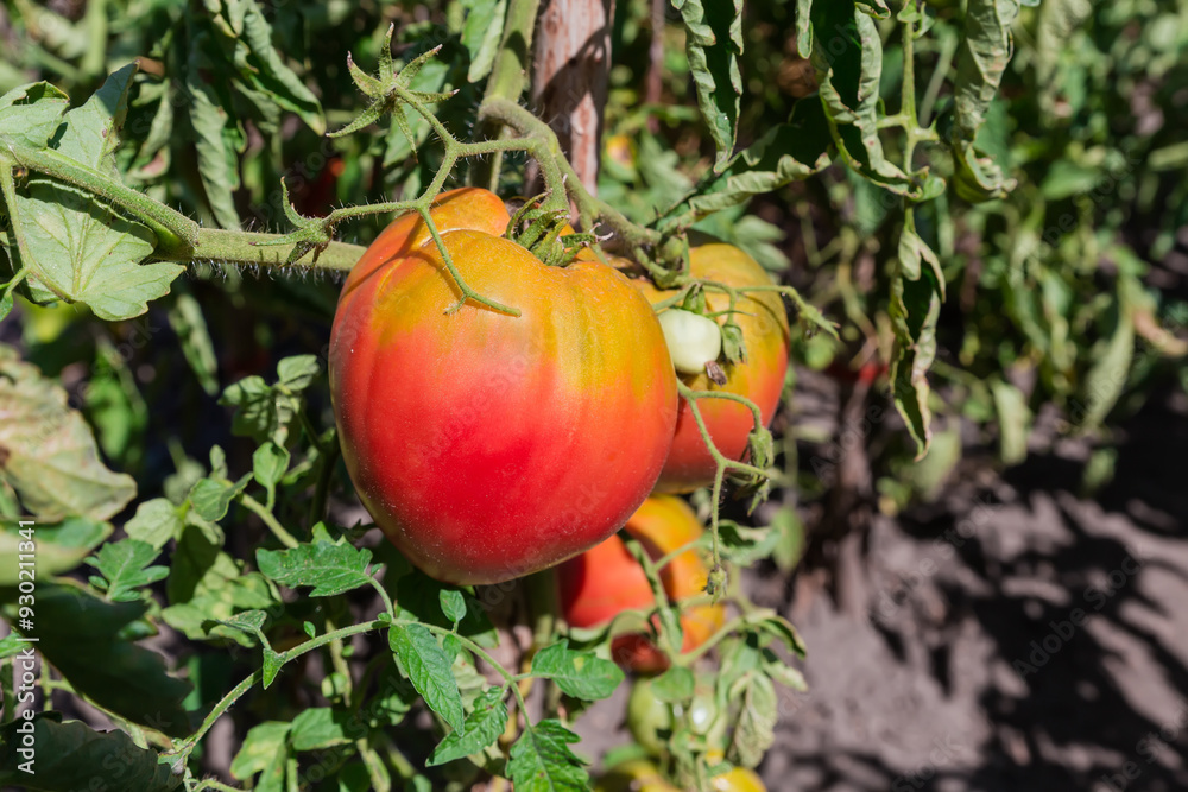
Hey, how wide's the ripening tomato near [497, 396]?
Around 92 millimetres
From the camera, how far is the ripening tomato near [497, 396]?
Around 309 millimetres
Determine the distance from the tomato calyx near [547, 233] to the ripening tomato near [497, 396].
Around 53 millimetres
Quick one: depth of the tomato calyx near [547, 233]?
Around 334 millimetres
